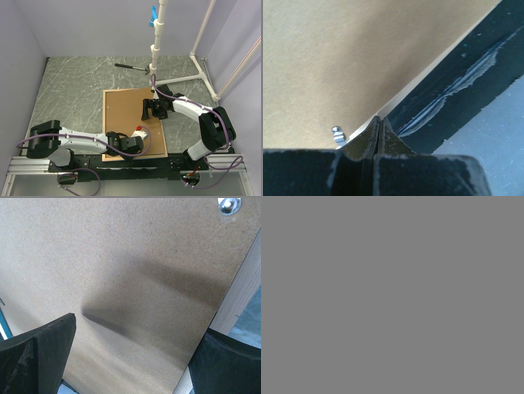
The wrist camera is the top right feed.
Who's farther from the camera here, the spot at pixel (411, 29) or the small metal clip at (337, 134)? Answer in a sentence.
=> The small metal clip at (337, 134) is more distant.
What's the camera depth reading for the spot at pixel (345, 25), in centimetres? Answer in a sentence.
=> It's roughly 13.6 centimetres from the lens.
Not the pixel distance, the real one: how far is the spot at pixel (411, 29) from the small metal clip at (337, 134), in centimetres? Tell me briefly.
=> Roughly 12.1 centimetres in a straight line.
